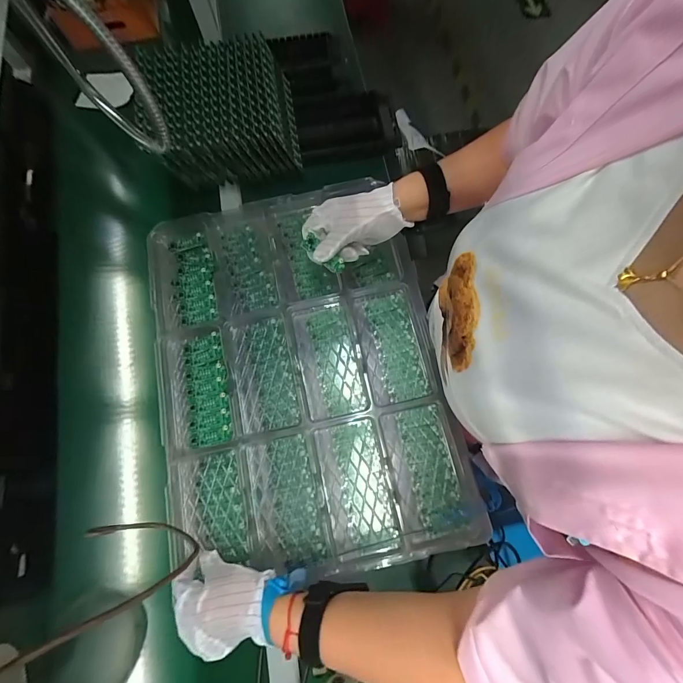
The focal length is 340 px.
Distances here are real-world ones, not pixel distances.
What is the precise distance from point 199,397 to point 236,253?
23.9cm

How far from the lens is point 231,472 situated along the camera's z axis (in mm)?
474

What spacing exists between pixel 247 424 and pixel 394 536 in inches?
9.73

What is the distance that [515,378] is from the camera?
0.771 ft

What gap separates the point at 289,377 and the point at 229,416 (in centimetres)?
9.9

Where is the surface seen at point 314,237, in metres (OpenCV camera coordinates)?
(-0.034, -0.128, 0.424)

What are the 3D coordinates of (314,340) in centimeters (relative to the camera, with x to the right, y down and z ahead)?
(-4.1, -0.1, 52.4)

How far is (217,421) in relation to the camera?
1.585 feet

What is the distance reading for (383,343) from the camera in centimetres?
51.8

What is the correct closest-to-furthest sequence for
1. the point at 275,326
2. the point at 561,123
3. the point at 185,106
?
the point at 561,123, the point at 275,326, the point at 185,106

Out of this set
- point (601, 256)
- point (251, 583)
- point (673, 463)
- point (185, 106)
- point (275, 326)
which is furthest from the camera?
point (185, 106)

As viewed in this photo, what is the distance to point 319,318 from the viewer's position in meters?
0.54

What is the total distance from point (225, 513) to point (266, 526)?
58 mm

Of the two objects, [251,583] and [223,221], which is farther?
[223,221]

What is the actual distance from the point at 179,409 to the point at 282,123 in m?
0.53

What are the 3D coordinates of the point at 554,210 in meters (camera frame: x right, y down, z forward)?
(0.142, -0.087, 0.229)

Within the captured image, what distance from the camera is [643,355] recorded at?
0.583 ft

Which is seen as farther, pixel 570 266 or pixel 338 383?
pixel 338 383

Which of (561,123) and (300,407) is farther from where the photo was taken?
(300,407)

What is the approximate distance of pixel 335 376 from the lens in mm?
500

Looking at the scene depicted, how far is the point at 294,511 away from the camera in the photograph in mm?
456

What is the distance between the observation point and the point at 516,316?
0.24 meters
